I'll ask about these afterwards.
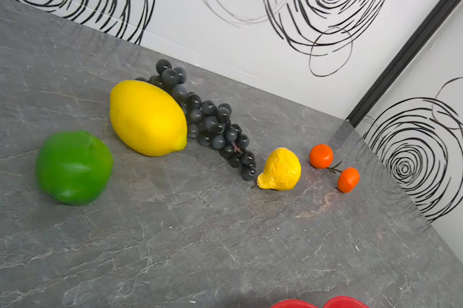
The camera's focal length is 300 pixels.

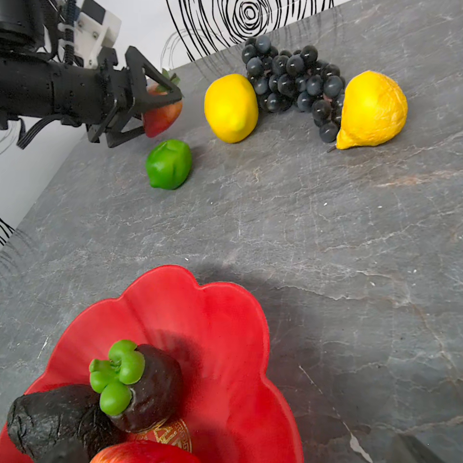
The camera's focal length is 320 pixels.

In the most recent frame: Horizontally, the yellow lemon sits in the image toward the right.
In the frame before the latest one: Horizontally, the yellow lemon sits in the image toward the left.
